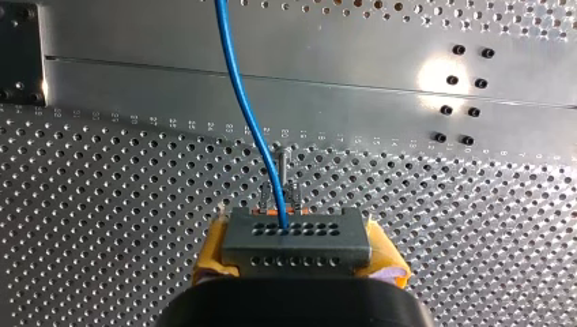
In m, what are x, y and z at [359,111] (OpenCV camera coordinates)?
(0.074, -0.068, 0.434)

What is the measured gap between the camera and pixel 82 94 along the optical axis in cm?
42.5

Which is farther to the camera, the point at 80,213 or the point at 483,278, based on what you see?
the point at 483,278

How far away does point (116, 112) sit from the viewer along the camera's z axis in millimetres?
431

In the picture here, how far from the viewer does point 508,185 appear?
46.1 centimetres

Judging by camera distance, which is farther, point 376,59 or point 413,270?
point 413,270

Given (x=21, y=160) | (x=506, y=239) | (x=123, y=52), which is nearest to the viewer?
(x=123, y=52)

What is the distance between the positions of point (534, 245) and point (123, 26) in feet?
1.682

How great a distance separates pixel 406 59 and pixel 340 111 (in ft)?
0.272

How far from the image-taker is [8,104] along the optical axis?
427mm

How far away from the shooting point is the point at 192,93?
426 millimetres

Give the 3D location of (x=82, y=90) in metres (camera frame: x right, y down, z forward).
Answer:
(-0.214, -0.087, 0.424)

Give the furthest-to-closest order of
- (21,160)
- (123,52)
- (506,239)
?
(506,239) → (21,160) → (123,52)

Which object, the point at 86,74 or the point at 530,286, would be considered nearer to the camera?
the point at 86,74

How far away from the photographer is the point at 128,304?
0.501 m

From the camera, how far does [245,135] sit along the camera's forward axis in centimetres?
44.0

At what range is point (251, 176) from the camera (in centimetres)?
45.4

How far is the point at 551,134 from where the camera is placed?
44.3 cm

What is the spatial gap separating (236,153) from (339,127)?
0.115 metres

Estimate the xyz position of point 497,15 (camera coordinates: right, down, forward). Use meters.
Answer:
(0.205, -0.157, 0.406)

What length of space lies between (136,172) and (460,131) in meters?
0.355

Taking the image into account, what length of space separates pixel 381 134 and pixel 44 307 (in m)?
0.453

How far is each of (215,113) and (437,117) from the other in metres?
0.235
